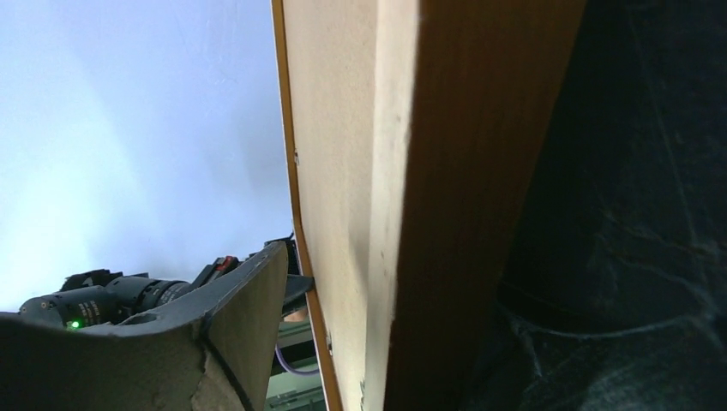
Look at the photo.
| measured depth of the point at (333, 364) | 26 centimetres. |
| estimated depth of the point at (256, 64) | 75 centimetres. |
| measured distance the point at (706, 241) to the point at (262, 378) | 11 centimetres. |
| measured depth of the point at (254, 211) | 93 centimetres. |
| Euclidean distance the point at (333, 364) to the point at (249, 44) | 66 centimetres. |
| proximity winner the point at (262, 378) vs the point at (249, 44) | The point at (262, 378). |
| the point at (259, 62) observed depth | 75 centimetres. |
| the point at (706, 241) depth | 5 centimetres. |
